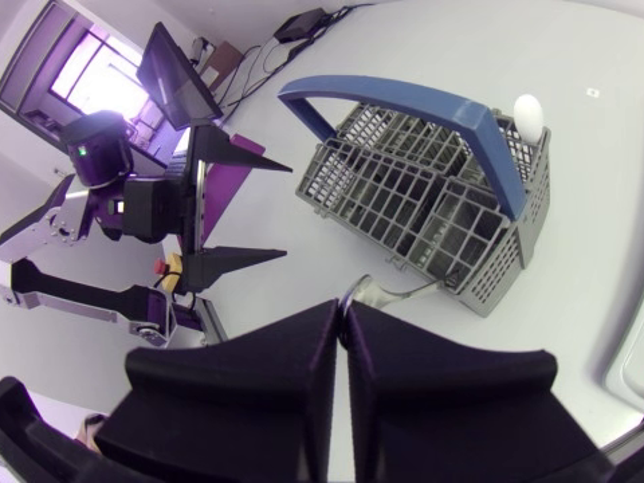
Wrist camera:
Seen from the camera, the spot at (148, 125) lies at a depth of 426.7 centimetres.
As far as I can tell, the spot at (574, 258) is 22.0 centimetres from the camera.
Given the spot at (184, 39) and the spot at (576, 396), the farther one from the lens is the spot at (184, 39).
As for the spot at (156, 216) and the spot at (175, 71), the farther away is the spot at (175, 71).
The camera is separated from the spot at (585, 142) by 23.9 centimetres.
